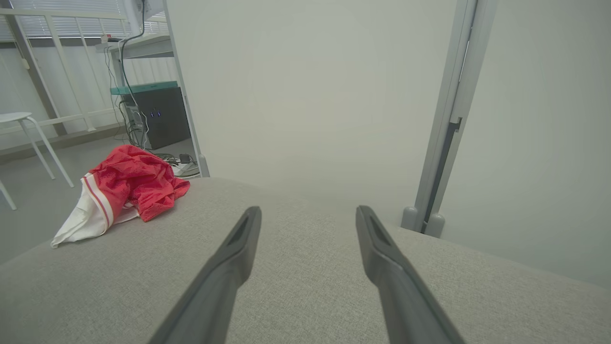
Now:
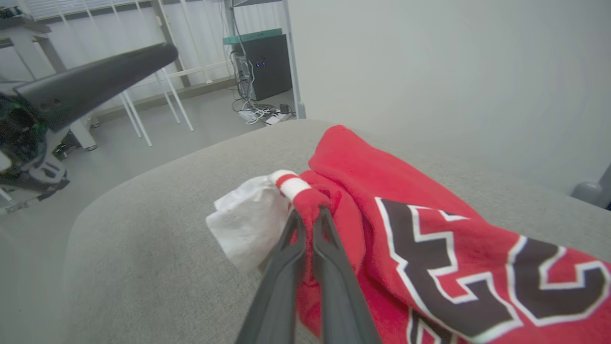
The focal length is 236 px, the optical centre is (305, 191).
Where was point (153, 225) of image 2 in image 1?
[62, 300]
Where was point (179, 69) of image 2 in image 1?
[52, 116]
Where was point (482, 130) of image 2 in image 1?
[344, 176]
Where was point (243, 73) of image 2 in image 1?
[135, 123]
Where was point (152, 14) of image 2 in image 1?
[17, 56]
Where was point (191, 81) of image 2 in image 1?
[67, 129]
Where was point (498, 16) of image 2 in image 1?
[339, 102]
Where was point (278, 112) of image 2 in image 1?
[178, 162]
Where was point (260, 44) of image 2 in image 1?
[154, 96]
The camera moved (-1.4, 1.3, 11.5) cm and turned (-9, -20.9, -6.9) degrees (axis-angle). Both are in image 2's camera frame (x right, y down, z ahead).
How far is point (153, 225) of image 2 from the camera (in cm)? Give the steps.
Same point in image 1: (62, 300)
Lens distortion: too large to triangulate
Depth ~ 28.4 cm
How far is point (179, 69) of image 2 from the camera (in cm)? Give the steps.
Same point in image 1: (52, 116)
Lens distortion: too large to triangulate
Depth ~ 243.4 cm
